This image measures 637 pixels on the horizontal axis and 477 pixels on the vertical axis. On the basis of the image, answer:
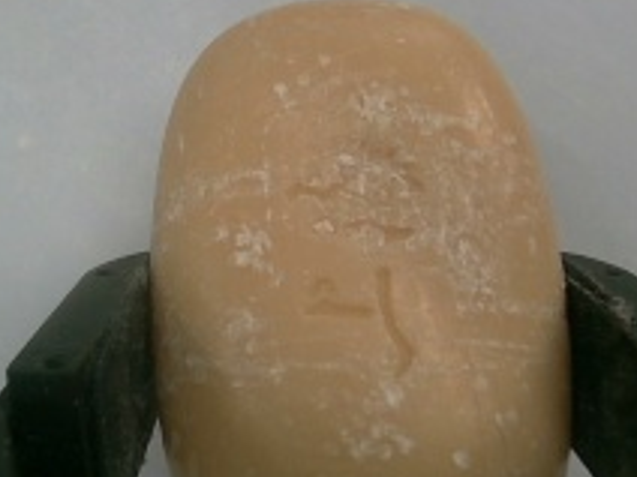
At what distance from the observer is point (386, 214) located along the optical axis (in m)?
0.08

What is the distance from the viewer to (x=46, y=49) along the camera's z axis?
5.59 inches

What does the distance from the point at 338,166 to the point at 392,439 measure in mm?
32

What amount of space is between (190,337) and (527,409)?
40 millimetres

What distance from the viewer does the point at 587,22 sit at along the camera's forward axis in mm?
151

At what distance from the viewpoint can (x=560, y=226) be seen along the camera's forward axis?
135 mm

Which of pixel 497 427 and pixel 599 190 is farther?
pixel 599 190

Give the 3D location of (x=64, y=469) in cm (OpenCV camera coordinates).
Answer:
(-2.6, 2.4, 6.5)

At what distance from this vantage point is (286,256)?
0.07 metres

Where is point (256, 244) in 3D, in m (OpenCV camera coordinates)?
(-0.007, 0.001, 0.076)

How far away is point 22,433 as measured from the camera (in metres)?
0.06

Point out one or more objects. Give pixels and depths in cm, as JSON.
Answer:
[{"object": "soap bar", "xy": [362, 313], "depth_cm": 7.3}]

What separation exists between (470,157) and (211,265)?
34mm

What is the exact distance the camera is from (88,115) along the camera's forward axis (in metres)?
0.14

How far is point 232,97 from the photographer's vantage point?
8.4 cm

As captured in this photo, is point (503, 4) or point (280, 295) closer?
point (280, 295)
